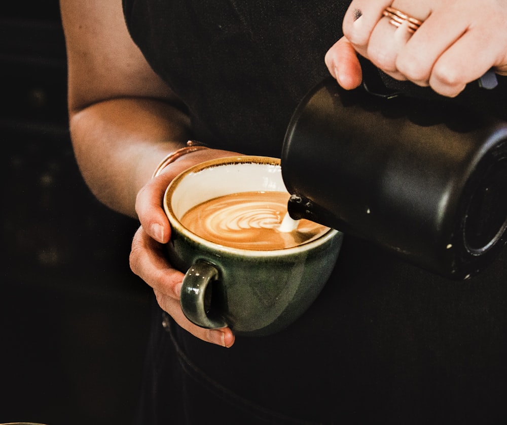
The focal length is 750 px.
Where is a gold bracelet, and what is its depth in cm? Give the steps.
Location: (177, 155)
Edges: (151, 175), (200, 144)
Span in the image = sqrt((200 - 151)^2 + (175 - 144)^2) = 58 px
Physical span: about 4.3 cm
Depth = focal length * physical span / span in the image = 750 * 4.3 / 58 = 55.6 cm
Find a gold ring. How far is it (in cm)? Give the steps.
Location: (401, 19)
Edges: (384, 10), (419, 26)
Span in the image = sqrt((419 - 384)^2 + (26 - 10)^2) = 38 px
Physical span: about 1.8 cm
Depth = focal length * physical span / span in the image = 750 * 1.8 / 38 = 35.5 cm
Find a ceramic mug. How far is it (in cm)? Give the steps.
Location: (241, 269)
Edges: (191, 168), (284, 327)
Span in the image = sqrt((284 - 191)^2 + (327 - 168)^2) = 184 px
Physical span: about 10.1 cm
Depth = focal length * physical span / span in the image = 750 * 10.1 / 184 = 41.2 cm
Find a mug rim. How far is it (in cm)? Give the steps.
Location: (228, 248)
Edges: (171, 183), (320, 245)
Span in the image = sqrt((320 - 171)^2 + (245 - 183)^2) = 161 px
Physical span: about 8.9 cm
Depth = focal length * physical span / span in the image = 750 * 8.9 / 161 = 41.5 cm
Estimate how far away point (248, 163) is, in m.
0.493
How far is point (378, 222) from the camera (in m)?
0.351
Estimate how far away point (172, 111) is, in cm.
68.6
